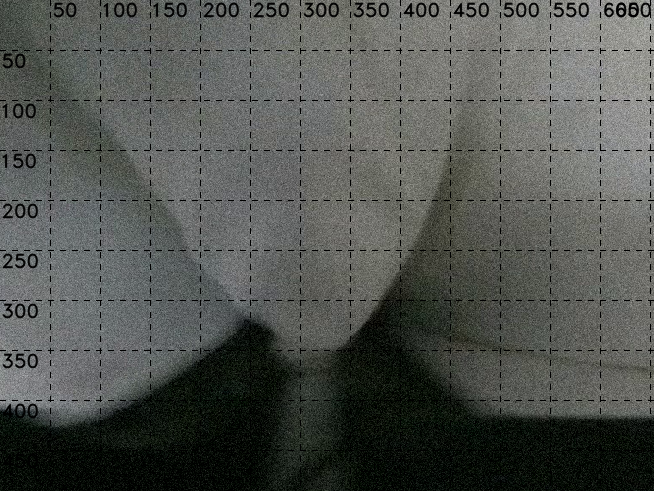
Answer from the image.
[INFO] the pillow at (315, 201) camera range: 5.8 inches
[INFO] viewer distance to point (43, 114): 6.6 inches
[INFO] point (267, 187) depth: 5.9 inches
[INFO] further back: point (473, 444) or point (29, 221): Point (29, 221)
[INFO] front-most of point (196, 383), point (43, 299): Point (196, 383)
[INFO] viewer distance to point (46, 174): 6.7 inches
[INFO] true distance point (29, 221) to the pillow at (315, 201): 3.1 inches
